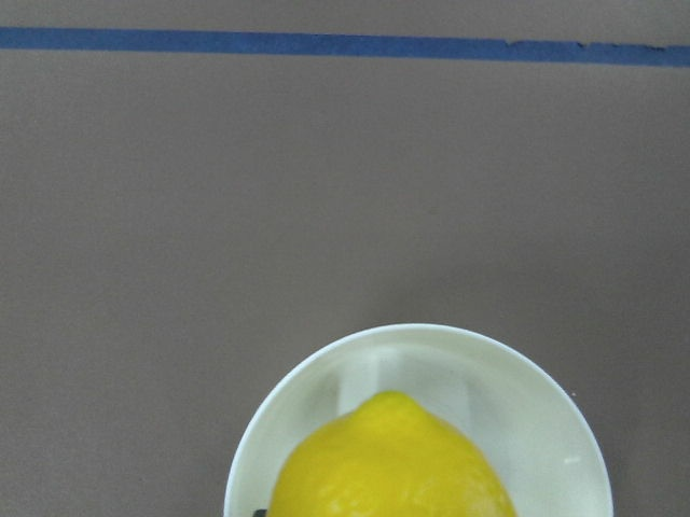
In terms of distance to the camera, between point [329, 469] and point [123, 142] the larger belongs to point [123, 142].
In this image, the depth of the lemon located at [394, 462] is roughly 15 cm.
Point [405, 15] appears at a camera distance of 22 cm.
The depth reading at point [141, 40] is 22 cm.
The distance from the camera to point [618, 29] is 22 cm.
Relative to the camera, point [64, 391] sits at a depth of 21 cm.
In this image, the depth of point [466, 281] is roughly 21 cm.
